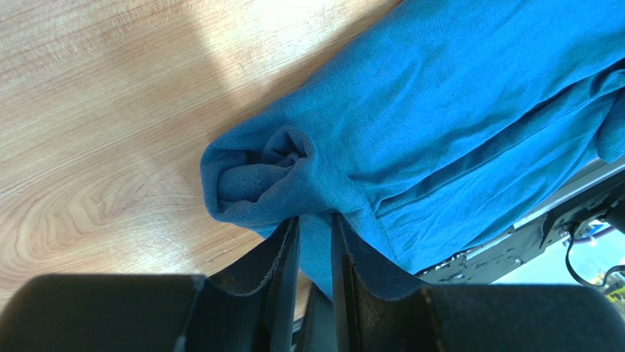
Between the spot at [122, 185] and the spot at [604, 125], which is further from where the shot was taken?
The spot at [604, 125]

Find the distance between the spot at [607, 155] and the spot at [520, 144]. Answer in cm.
~8.0 centimeters

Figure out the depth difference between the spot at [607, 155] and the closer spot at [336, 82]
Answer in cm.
~9.6 centimeters

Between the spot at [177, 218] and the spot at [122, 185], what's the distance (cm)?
~2.9 centimeters

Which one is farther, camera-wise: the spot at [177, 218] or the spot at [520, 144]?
The spot at [520, 144]

